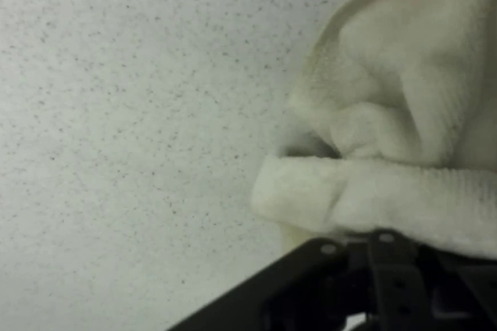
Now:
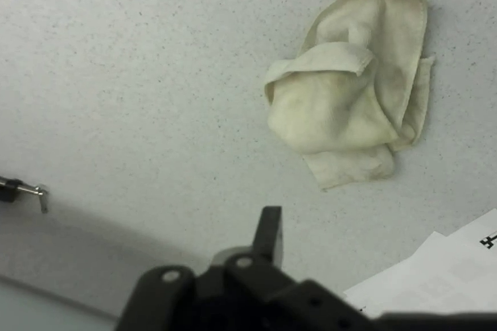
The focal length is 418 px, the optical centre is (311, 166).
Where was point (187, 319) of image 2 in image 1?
on the gripper
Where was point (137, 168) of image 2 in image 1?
[58, 284]
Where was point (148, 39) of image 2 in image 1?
[8, 92]
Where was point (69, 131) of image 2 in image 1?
out of view
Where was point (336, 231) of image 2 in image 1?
hidden
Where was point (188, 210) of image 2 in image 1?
[153, 324]
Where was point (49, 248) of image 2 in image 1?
out of view
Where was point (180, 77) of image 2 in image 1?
[88, 148]
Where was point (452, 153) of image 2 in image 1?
out of view
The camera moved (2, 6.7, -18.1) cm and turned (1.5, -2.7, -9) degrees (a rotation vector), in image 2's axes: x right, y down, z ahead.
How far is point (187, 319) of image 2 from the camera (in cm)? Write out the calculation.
Match in image 1: it moves with the camera, so can't triangulate
Depth ≈ 10.4 cm
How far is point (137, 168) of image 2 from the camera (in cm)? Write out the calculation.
Match in image 1: (58, 284)
Lens distortion: small
Corrected for the turn = (58, 284) rotated by (-1.5, 2.7, 9) degrees = (67, 254)
Parallax in y = 254 − 168 = 86 px
Pixels from centre = 254 − 166 = 88 px
Depth = (focal length × move down − pixels from centre × move ahead) / parallax = (418 × 6.7 − 88 × (-18.1)) / 86 = (2800.6 − (-1592.8)) / 86 = 4393.4 / 86 = 51.1 cm
